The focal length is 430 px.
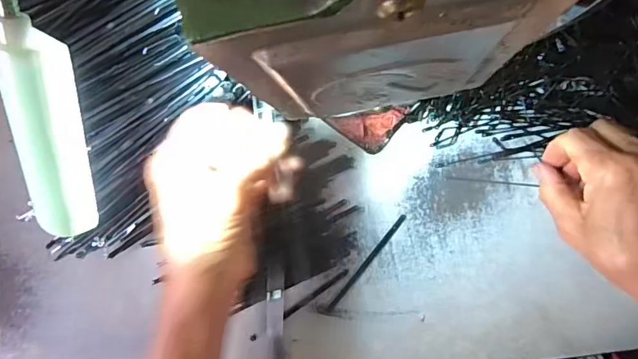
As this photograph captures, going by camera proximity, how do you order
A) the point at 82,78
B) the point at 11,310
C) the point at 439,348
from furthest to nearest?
the point at 11,310 → the point at 439,348 → the point at 82,78

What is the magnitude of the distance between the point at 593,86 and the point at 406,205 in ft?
0.538

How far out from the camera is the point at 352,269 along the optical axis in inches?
13.97

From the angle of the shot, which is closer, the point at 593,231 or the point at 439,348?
the point at 593,231

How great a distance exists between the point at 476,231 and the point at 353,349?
137 mm

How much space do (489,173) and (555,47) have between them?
10.2 cm

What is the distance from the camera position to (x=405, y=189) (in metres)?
0.349

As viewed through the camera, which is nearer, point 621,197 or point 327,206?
point 621,197

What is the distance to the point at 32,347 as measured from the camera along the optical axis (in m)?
0.388

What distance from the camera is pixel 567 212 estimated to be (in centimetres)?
29.7

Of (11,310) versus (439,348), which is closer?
(439,348)

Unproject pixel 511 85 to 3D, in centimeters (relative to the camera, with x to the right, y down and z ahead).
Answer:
(14.8, -7.2, 33.4)

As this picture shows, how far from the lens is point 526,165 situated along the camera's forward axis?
1.112 ft

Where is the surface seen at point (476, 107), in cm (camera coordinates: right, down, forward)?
(12.2, -5.6, 33.7)

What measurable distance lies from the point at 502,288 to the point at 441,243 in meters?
0.058

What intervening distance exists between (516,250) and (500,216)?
0.097ft

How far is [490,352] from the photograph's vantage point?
33.9 cm

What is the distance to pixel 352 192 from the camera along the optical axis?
352mm

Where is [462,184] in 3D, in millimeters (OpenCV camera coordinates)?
(114, 4, 346)

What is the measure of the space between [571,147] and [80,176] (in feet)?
0.939

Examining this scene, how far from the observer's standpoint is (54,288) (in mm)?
383

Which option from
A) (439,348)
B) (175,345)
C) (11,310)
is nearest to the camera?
(175,345)

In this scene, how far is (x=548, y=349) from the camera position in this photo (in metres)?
0.337
